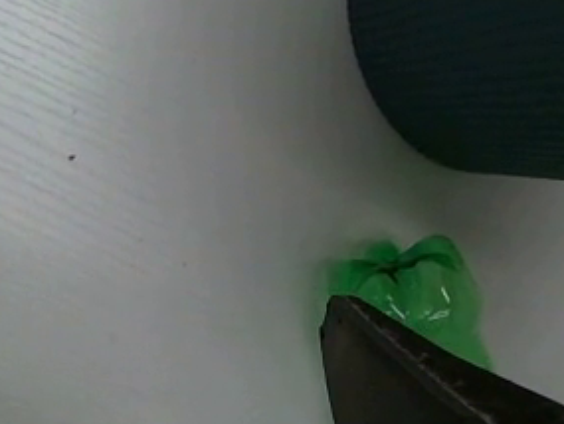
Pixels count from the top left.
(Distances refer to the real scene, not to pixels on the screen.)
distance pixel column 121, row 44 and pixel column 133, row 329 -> 11.6 cm
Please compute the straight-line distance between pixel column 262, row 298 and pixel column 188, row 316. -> 3.6 cm
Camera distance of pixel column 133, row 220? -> 31.3 cm
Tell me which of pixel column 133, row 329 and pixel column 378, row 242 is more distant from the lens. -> pixel column 378, row 242
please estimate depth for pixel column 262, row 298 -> 34.8 cm
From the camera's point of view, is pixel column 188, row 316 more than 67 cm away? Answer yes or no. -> no
